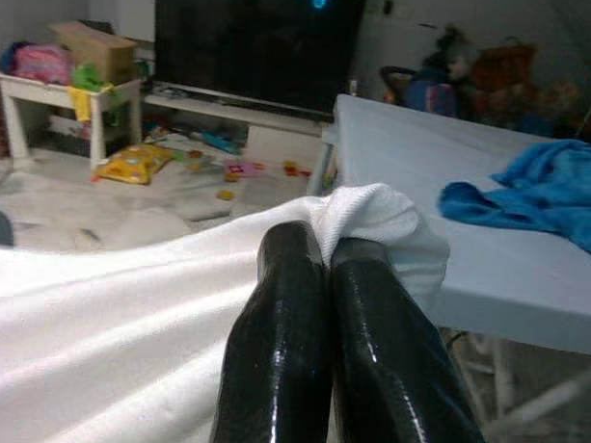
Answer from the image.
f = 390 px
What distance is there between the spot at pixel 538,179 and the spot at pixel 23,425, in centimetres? 58.0
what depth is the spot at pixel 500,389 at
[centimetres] 79.8
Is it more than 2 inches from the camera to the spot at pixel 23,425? Yes.
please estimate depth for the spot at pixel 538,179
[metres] 0.510
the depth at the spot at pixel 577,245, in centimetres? 42.8
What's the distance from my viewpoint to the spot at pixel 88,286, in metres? 0.117
